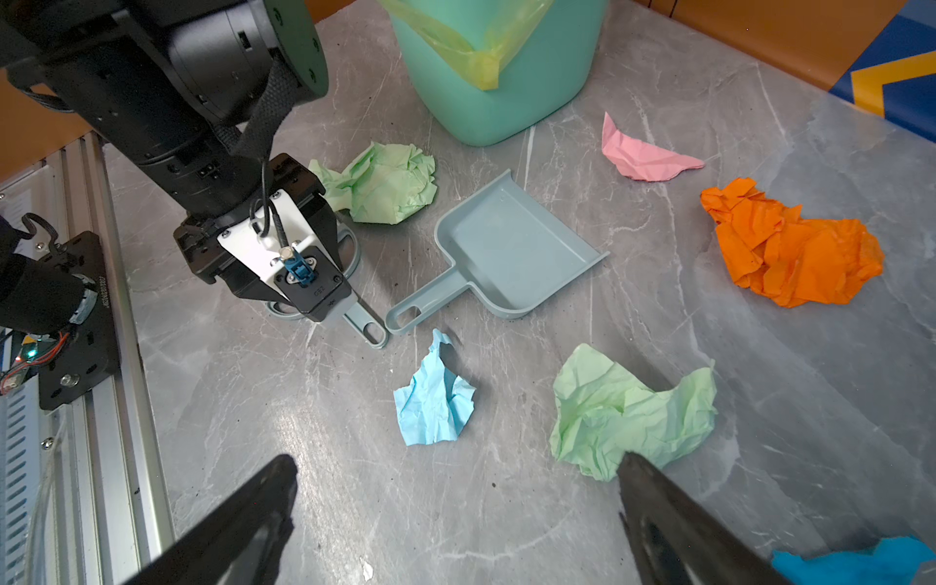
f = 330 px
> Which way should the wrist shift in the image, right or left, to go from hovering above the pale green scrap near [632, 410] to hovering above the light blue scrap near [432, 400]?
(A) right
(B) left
(B) left
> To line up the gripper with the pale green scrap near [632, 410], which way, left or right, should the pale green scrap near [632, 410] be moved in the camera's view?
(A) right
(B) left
(B) left
